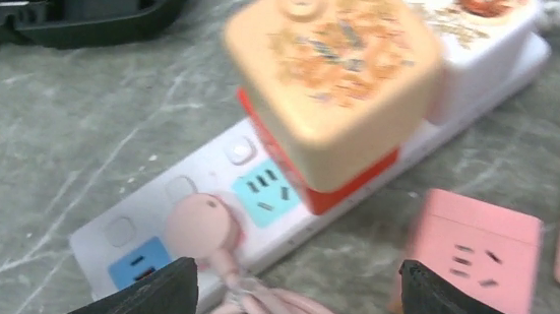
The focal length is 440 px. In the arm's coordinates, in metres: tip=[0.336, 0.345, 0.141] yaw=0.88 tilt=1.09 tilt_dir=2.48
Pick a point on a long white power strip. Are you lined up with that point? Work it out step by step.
Long white power strip: pixel (229, 170)
Where the gripper would land if lowered vertically: (319, 288)
Error right in the image ≈ -0.050 m
Error up in the image ≈ 0.067 m
Image right, in the arm's axes = (cos(yaw), sin(yaw)) = (cos(0.88), sin(0.88)) = (0.637, 0.771)
Image up, in the arm's axes = (-sin(yaw), cos(yaw)) = (-0.771, 0.637)
Move = error right × image right + error up × image up = -0.050 × (0.637, 0.771) + 0.067 × (-0.771, 0.637) = (-0.084, 0.004) m
New position = tip + move = (0.336, 0.345) + (-0.084, 0.004) = (0.252, 0.349) m
Length of the move = √((-0.084)² + 0.004²) = 0.084 m
Lined up (within 0.02 m)? 0.084 ≥ 0.02, so no
